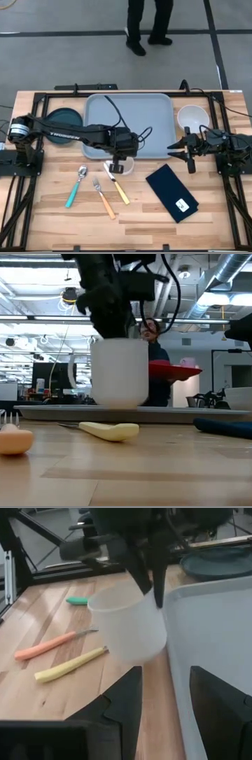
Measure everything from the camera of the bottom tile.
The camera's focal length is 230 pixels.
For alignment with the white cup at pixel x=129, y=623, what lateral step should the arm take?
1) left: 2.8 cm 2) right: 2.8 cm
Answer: 1
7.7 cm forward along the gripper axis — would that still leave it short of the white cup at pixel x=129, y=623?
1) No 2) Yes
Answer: 2
